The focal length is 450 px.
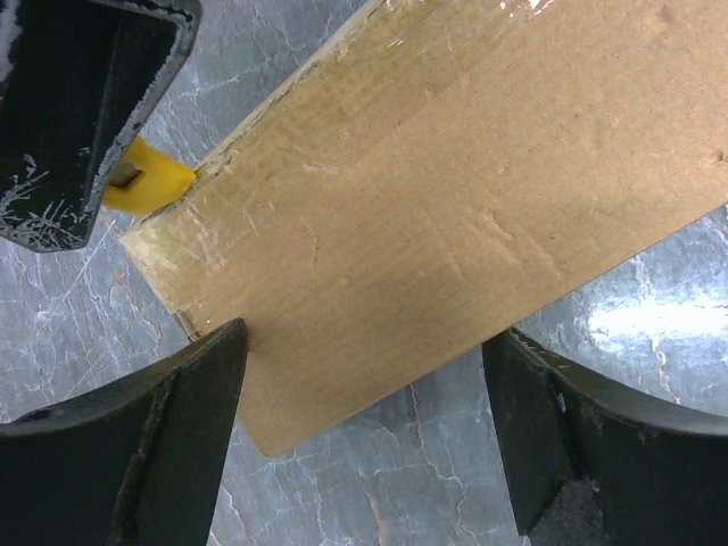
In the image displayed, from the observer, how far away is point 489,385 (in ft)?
0.488

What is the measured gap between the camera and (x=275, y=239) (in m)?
0.139

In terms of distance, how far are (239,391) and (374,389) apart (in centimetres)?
4.4

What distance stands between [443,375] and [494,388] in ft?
0.122

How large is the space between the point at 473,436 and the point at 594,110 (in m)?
0.127

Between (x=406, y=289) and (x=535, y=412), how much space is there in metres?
0.047

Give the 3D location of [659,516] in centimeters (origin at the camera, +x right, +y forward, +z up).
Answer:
(4.2, 6.4, -3.5)

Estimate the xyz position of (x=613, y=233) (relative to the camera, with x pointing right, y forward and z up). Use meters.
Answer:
(0.062, 0.114, 0.010)

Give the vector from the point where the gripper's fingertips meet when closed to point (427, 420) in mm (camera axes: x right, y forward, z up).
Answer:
(25, 35, -42)

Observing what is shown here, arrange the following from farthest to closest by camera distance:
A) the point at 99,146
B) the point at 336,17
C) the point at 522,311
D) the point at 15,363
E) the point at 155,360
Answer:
1. the point at 15,363
2. the point at 155,360
3. the point at 336,17
4. the point at 522,311
5. the point at 99,146

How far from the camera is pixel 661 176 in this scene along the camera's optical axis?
10.8 cm

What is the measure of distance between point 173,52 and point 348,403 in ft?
0.344

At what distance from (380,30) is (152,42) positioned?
6.6cm

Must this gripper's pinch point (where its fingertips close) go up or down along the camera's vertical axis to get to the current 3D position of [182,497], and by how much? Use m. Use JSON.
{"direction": "down", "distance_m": 0.032}

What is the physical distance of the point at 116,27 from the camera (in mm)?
76

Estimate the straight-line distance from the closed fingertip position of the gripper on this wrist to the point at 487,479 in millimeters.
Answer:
86

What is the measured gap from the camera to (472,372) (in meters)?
0.176

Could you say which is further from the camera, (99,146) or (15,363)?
(15,363)

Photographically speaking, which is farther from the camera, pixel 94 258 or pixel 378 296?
pixel 94 258

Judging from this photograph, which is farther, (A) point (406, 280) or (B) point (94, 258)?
(B) point (94, 258)

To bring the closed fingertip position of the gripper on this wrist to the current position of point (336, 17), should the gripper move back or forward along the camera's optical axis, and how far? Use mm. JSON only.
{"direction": "forward", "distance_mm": 26}

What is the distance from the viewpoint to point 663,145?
107mm

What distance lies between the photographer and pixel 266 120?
133 mm

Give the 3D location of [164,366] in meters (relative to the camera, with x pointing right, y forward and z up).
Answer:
(-0.048, 0.103, -0.022)

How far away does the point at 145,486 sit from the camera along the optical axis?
8.3cm

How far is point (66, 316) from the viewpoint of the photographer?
0.798 feet

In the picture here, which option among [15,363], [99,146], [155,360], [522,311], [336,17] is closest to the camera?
[99,146]
